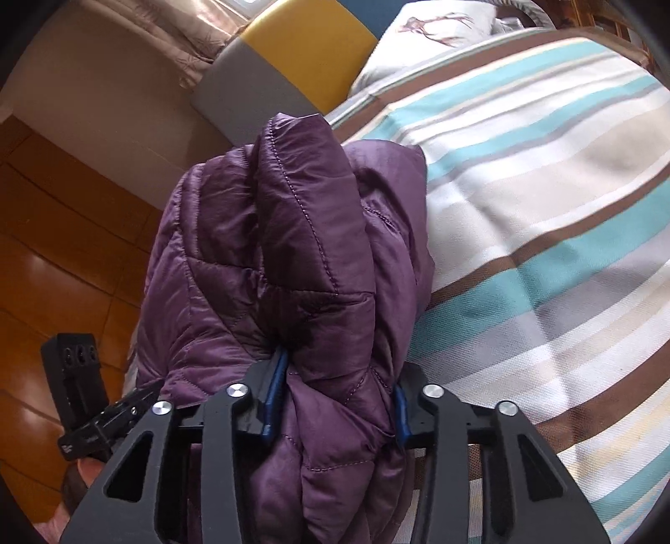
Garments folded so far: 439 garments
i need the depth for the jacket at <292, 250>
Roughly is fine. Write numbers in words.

Ninety-six millimetres

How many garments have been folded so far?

So far, 439 garments have been folded.

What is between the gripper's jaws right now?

A purple quilted garment.

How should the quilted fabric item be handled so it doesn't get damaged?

Grip gently and avoid snagging it.

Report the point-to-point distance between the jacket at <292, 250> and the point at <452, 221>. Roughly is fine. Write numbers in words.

Ninety-five millimetres

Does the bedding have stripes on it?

Yes, the bedding is striped.

